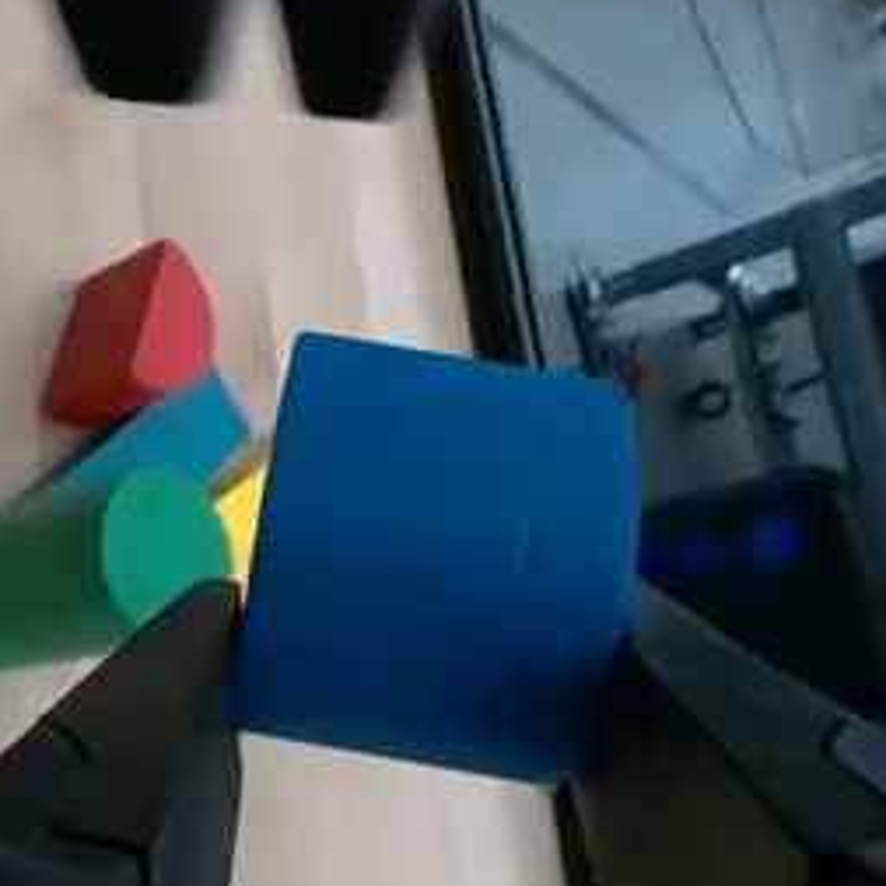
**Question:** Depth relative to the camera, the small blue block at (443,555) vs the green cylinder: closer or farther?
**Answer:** closer

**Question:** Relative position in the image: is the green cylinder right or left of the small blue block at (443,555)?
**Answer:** left

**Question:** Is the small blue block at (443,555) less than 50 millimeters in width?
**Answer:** yep

